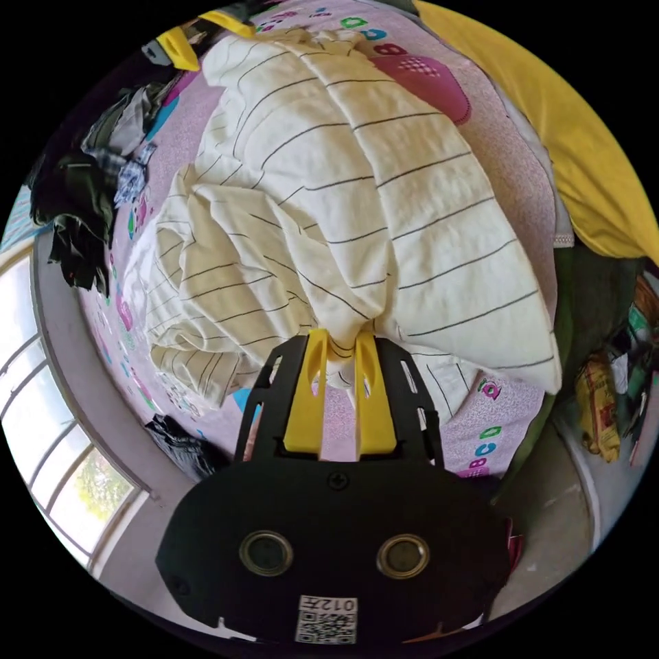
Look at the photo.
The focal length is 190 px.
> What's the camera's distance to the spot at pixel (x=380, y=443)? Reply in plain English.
2.5in or so.
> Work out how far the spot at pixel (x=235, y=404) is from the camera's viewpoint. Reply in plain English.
Estimated at 11.7in.
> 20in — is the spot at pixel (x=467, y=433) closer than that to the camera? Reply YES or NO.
YES
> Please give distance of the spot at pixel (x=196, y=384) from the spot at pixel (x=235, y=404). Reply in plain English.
Best guess: 4.4in.
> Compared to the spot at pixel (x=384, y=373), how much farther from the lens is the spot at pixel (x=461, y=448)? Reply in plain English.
Around 5.1in, I think.
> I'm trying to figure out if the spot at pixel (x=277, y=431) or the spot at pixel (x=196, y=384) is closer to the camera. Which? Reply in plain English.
The nearer one is the spot at pixel (x=277, y=431).
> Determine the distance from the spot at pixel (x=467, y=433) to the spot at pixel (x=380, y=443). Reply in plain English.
Somewhere around 9.1in.
